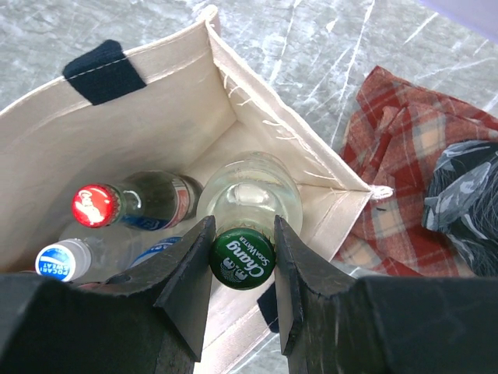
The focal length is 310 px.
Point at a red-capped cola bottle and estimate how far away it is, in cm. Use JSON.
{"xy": [96, 206], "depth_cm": 18.2}
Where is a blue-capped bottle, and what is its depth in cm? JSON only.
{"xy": [58, 259], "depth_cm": 21.9}
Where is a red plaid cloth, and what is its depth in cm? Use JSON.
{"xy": [405, 156], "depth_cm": 39.8}
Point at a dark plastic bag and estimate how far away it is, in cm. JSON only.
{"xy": [463, 195], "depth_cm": 28.5}
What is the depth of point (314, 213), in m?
0.207
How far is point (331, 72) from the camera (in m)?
0.430
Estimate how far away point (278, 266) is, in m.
0.085
